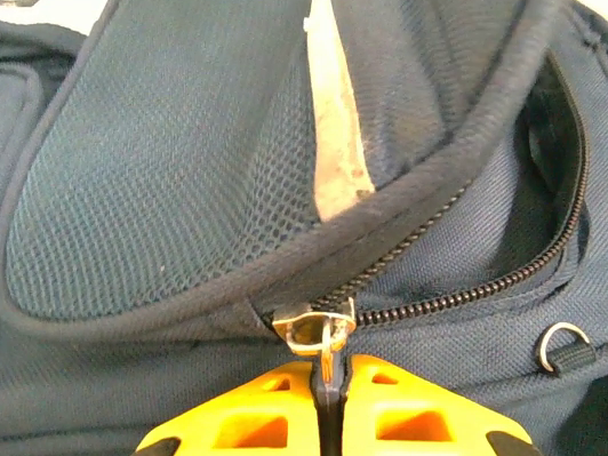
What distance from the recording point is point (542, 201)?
124 millimetres

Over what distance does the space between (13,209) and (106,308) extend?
42mm

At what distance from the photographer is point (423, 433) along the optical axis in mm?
72

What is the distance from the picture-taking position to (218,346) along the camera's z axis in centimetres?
10.4

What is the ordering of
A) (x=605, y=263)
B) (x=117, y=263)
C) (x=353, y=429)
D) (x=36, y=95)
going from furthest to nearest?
(x=36, y=95) → (x=605, y=263) → (x=117, y=263) → (x=353, y=429)

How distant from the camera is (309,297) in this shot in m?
0.08

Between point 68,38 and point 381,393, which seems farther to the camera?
point 68,38

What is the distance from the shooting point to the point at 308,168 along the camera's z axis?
8.0 cm

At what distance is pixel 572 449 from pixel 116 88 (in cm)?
16.4

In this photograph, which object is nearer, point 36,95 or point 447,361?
point 447,361

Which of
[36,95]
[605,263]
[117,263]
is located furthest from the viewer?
[36,95]

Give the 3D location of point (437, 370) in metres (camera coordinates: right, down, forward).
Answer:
(0.031, 0.033, 0.103)

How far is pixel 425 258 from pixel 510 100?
0.05 m

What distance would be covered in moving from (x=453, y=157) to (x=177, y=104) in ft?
0.27

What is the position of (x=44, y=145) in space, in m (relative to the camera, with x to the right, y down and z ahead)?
(-0.067, -0.021, 0.116)

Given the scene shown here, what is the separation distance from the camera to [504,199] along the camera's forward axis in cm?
12.0

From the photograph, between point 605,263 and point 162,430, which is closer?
point 162,430

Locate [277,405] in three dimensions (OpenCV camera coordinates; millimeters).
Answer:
(-4, 28, 72)

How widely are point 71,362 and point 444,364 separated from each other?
0.09m

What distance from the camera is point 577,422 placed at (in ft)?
0.40

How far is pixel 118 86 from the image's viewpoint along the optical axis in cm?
12.8

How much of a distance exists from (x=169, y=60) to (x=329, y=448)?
0.11 meters

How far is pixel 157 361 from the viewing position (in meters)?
0.10
